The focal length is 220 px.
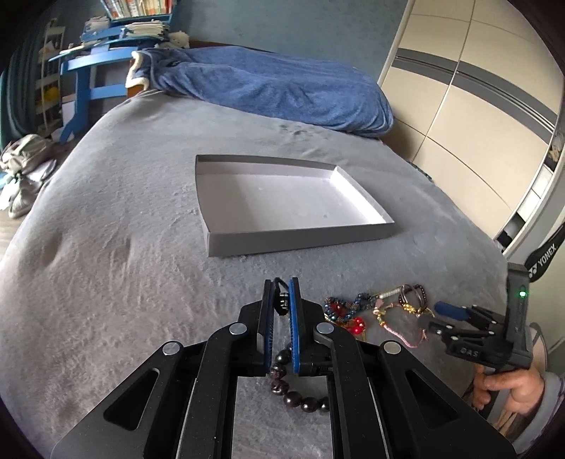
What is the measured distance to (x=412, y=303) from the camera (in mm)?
253

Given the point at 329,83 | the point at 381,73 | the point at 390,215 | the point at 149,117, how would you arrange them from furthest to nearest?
the point at 381,73 > the point at 329,83 > the point at 149,117 > the point at 390,215

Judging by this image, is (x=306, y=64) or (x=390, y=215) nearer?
(x=390, y=215)

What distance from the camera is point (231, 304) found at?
193 millimetres

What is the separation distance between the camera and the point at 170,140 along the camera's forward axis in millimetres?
417

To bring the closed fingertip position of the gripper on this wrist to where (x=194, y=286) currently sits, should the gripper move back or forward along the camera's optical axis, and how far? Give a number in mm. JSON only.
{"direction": "forward", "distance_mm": 64}

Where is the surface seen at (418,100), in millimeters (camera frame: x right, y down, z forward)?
(1126, -1098, 1291)

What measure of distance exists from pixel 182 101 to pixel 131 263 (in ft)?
2.708

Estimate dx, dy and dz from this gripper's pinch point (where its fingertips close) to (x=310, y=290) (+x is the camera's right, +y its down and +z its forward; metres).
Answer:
(0.031, 0.028, 0.102)

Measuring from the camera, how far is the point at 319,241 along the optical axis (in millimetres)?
276

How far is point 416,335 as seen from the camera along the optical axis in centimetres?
21.2

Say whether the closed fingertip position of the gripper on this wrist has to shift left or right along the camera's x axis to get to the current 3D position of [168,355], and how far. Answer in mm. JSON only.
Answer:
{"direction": "left", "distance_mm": 39}

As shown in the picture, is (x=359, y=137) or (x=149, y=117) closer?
(x=149, y=117)

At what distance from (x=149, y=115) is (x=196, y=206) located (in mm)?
486

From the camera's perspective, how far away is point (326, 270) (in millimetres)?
261

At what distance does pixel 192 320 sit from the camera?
0.168m

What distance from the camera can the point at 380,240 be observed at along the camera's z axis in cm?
34.5

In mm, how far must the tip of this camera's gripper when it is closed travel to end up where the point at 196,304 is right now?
99

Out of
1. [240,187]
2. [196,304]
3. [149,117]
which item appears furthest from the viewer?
[149,117]

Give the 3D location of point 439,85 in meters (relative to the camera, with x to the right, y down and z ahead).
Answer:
(1.220, -1.147, 1.058)

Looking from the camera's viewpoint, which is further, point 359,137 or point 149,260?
point 359,137

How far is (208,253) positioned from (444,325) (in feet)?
0.928

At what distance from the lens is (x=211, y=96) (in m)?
0.798

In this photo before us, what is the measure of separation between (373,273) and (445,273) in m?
0.195

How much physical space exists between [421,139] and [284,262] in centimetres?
172.3

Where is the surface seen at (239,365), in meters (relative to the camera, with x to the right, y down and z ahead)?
(-0.015, 0.045, 0.063)

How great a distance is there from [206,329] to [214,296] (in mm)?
36
